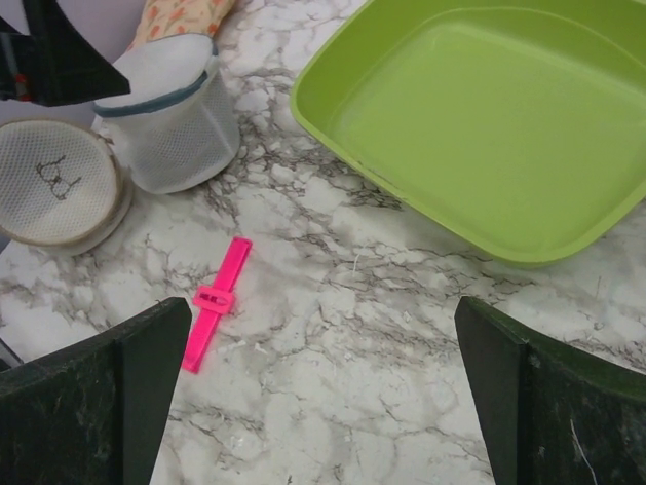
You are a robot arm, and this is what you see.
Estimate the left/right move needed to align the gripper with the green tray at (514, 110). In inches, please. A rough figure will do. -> right 8
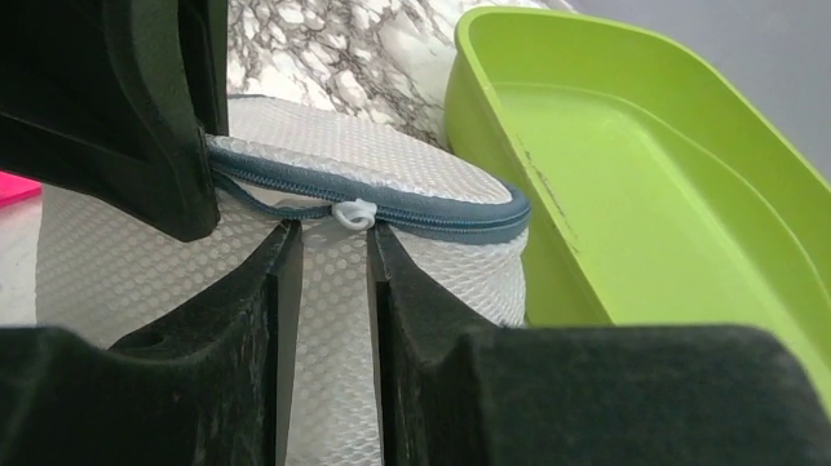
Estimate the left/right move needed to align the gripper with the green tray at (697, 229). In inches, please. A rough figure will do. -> right 11
